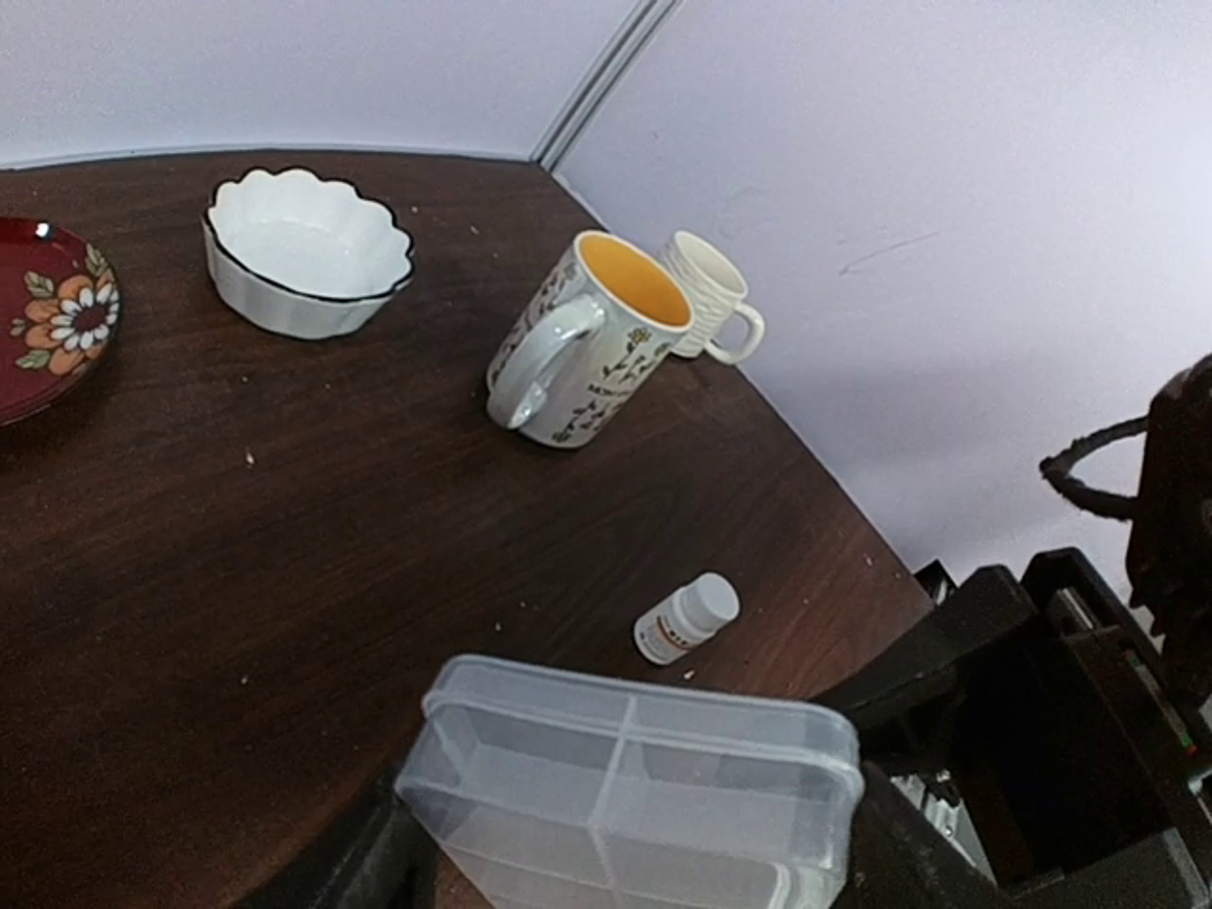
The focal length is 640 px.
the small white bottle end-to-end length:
6.3 centimeters
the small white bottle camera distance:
33.0 centimeters
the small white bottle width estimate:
3.0 centimeters
